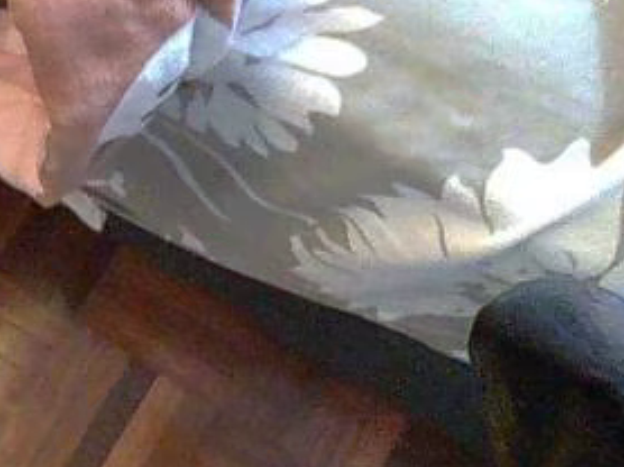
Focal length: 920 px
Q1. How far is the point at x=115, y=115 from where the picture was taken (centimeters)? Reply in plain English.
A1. The range from the camera to the point at x=115, y=115 is 24.1 centimeters.

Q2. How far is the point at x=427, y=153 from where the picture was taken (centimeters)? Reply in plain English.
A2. The range from the camera to the point at x=427, y=153 is 31.4 centimeters.

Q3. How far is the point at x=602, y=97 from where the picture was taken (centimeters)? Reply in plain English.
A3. The range from the camera to the point at x=602, y=97 is 29.6 centimeters.

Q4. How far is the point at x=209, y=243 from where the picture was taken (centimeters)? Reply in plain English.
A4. The range from the camera to the point at x=209, y=243 is 39.6 centimeters.

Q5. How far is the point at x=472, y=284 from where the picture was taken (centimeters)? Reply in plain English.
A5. The range from the camera to the point at x=472, y=284 is 35.4 centimeters.

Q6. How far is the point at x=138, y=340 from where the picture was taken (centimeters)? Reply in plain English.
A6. The range from the camera to the point at x=138, y=340 is 67.2 centimeters.

